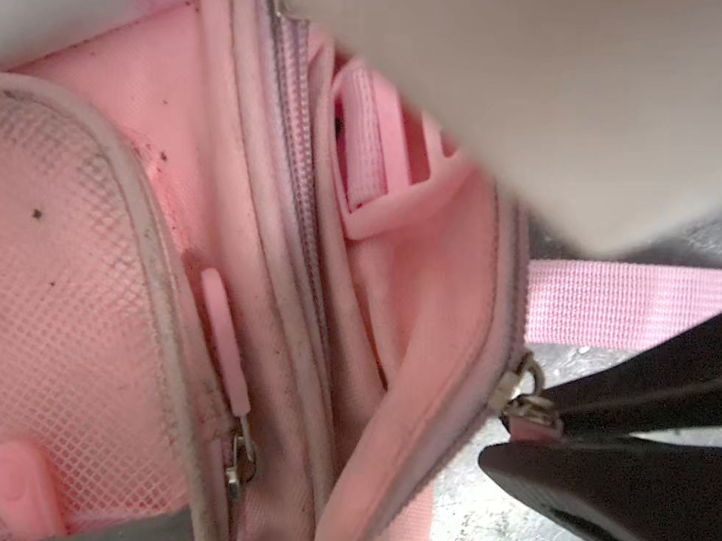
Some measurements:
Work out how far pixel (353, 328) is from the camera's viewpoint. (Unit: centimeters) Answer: Estimated at 11.6 cm.
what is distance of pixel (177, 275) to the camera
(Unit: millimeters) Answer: Close to 115 mm.
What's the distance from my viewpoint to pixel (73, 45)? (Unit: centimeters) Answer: The camera is 12.1 cm from pixel (73, 45).
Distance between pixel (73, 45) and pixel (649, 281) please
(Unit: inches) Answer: Looks like 7.1 in.
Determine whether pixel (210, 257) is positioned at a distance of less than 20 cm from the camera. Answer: yes
